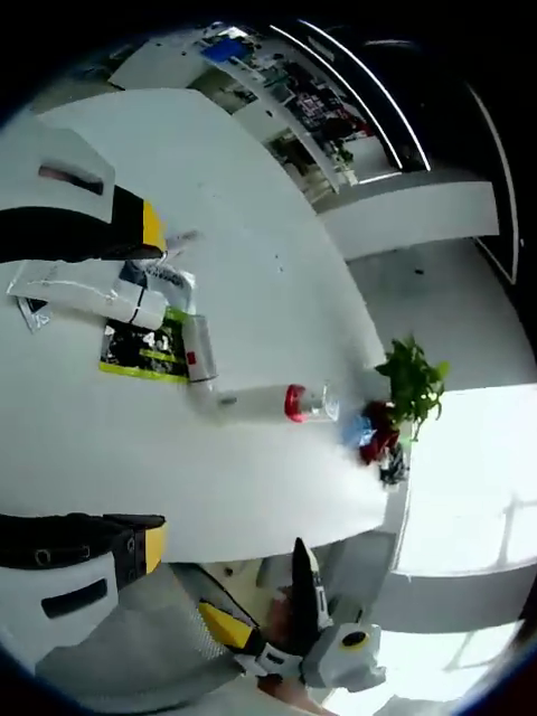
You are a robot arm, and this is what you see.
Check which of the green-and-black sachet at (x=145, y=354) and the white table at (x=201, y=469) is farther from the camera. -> the white table
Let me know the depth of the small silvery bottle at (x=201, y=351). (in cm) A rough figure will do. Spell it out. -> twenty-eight centimetres
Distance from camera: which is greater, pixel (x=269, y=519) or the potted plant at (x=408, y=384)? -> the potted plant at (x=408, y=384)
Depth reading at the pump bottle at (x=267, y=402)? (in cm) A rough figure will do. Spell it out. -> twenty-six centimetres
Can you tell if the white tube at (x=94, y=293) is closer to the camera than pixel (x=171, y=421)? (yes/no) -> yes
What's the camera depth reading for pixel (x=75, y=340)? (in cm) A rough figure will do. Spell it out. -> nineteen centimetres
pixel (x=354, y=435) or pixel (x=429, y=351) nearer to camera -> pixel (x=354, y=435)
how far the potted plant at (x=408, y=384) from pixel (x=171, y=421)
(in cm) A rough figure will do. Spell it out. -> seventy-six centimetres
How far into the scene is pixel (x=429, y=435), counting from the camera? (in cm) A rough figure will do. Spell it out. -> one hundred sixty-eight centimetres
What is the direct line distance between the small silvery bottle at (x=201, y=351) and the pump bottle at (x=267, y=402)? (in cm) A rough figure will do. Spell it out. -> ten centimetres
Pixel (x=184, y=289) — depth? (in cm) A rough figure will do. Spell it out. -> thirty centimetres
